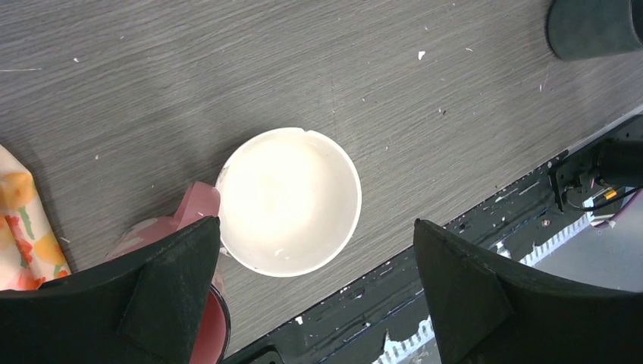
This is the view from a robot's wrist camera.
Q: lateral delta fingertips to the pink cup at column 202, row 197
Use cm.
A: 6.8 cm to the left
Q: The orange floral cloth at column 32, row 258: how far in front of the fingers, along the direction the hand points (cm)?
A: 2.6 cm
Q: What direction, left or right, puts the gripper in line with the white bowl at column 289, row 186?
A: left
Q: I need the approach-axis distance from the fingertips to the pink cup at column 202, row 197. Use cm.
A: 3.5 cm
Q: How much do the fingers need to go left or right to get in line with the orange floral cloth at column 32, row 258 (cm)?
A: 20.4 cm to the left
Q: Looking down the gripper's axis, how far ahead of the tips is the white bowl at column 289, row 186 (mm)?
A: 111 mm
